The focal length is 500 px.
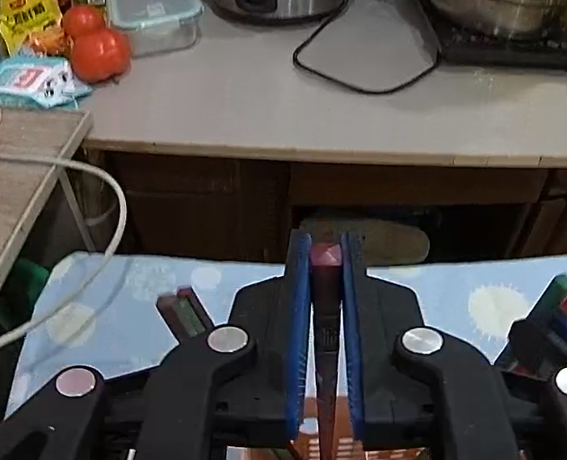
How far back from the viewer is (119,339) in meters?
0.435

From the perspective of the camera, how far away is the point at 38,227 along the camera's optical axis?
25.87 inches

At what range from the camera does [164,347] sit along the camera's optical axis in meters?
0.432

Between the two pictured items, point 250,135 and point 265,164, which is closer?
point 250,135

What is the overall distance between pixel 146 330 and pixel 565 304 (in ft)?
1.153

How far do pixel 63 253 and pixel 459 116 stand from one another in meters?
0.605

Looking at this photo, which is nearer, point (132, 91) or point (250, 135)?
point (250, 135)

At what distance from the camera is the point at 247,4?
738 millimetres

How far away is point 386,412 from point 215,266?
43.6cm

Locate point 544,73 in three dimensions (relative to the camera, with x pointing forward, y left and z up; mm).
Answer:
(691, -421, 236)

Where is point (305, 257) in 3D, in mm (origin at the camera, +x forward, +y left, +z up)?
(113, -5, -6)

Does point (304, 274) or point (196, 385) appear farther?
point (304, 274)

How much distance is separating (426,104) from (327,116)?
5.47 inches

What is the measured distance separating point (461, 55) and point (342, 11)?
25.9cm

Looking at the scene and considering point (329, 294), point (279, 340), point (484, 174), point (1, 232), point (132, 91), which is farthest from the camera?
point (484, 174)

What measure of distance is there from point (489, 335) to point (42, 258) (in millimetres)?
616

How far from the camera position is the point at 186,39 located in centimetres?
72.3

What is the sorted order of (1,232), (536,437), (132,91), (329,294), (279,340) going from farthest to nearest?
1. (132,91)
2. (1,232)
3. (329,294)
4. (279,340)
5. (536,437)

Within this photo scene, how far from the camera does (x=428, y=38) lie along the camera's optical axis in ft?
2.499

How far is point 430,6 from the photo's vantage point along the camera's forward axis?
0.739 metres

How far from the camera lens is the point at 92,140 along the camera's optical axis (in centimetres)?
58.2

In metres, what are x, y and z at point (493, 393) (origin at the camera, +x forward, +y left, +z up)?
(0.069, -0.031, -0.027)

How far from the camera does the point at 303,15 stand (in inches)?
30.16
